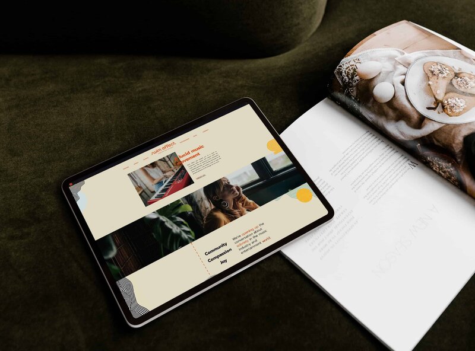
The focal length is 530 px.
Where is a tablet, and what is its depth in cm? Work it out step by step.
Position in the image: (192, 209)
Opposite edges: (92, 252), (297, 162)
Size in pixels = sqrt((297 - 92)^2 + (252 - 162)^2) = 224 px
Physical size ≈ 26.5 cm
Distance from the camera = focal length * physical size / size in pixels = 530 * 26.5 / 224 = 62.7 cm
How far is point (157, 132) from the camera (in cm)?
69.7
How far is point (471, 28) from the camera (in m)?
0.76
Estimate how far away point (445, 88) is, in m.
0.63
